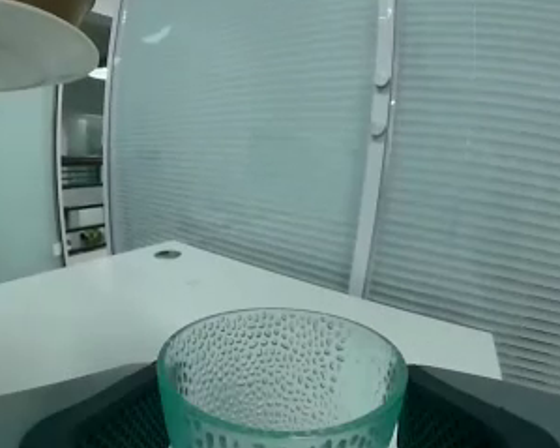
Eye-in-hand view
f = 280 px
Tell me if the spot at pixel <137, 280> is farther away than the spot at pixel <474, 345>. Return a boolean.

True

Order the spot at pixel <77, 235> and the spot at pixel <77, 96> by distance to the camera: which is closest?

The spot at pixel <77, 235>

Depth of the spot at pixel <336, 2> from the viewer?

56.7 cm

If I'm looking through this camera, how far away is the spot at pixel <124, 216>?

114.5 cm

